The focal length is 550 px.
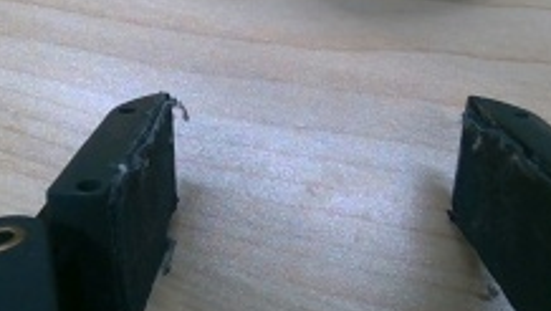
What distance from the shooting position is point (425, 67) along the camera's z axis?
123 mm

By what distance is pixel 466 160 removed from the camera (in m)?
0.090

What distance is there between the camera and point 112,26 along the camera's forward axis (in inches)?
5.00

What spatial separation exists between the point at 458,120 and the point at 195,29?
63 millimetres

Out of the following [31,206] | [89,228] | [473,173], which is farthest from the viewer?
[31,206]

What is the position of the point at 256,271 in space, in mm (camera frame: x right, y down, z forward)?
(-4, 21, 103)

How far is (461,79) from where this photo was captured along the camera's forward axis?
0.122 metres

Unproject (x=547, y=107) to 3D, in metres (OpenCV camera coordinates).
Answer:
(0.059, -0.011, 0.119)

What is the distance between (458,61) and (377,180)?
0.119 ft

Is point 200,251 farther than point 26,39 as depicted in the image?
No

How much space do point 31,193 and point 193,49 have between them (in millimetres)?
46

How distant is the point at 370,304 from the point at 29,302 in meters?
0.064

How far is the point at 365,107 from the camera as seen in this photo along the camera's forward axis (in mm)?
119

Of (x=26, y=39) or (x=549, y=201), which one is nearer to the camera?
(x=549, y=201)

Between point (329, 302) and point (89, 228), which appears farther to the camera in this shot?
point (329, 302)

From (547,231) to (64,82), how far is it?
3.88 inches

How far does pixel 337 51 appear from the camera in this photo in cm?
12.5

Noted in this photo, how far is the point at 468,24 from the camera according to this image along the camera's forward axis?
0.424ft

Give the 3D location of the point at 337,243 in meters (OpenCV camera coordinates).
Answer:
(0.012, 0.017, 0.106)

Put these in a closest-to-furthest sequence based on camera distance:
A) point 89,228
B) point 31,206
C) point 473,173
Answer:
point 89,228 < point 473,173 < point 31,206

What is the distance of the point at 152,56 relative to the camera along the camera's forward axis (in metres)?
0.123

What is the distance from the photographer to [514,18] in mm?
130

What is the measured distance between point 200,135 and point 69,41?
4.0cm
